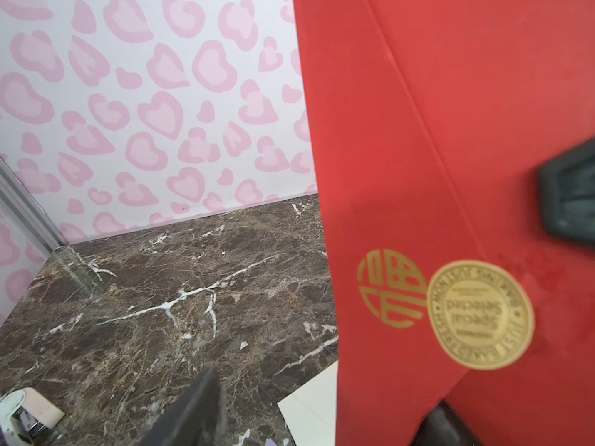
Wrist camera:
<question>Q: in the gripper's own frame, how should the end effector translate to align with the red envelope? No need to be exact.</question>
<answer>right: 34 mm, up: 87 mm</answer>
